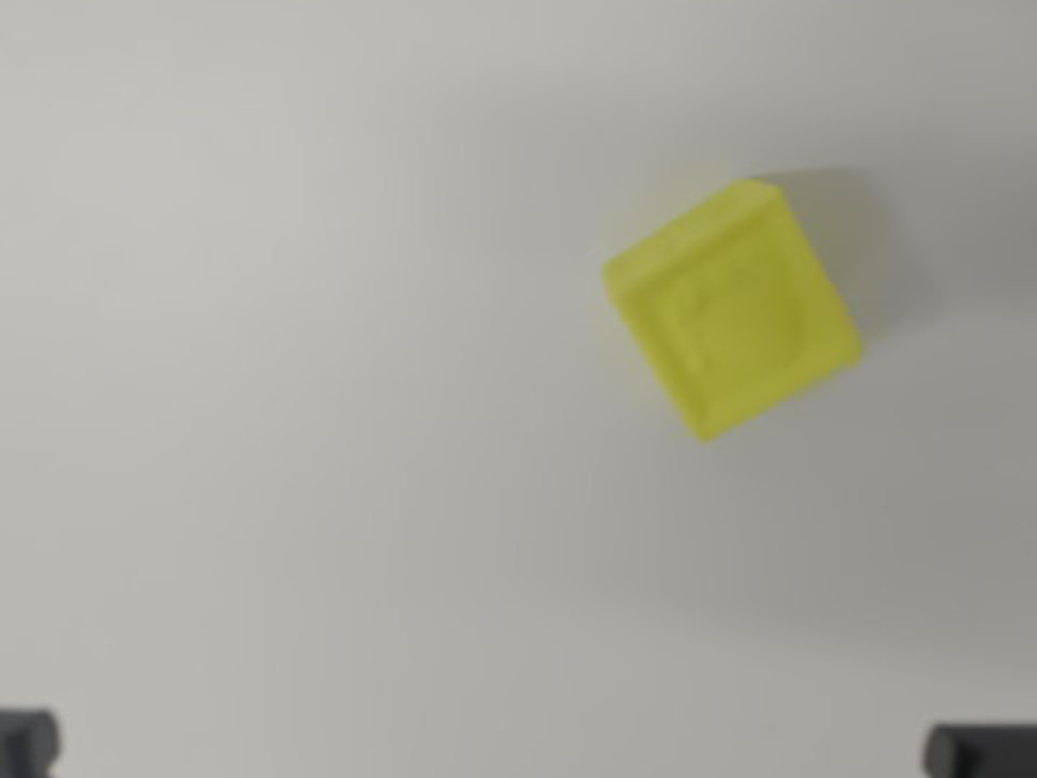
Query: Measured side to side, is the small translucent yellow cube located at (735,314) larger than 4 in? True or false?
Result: False.
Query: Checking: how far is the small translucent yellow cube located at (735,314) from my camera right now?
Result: 12.5 in.
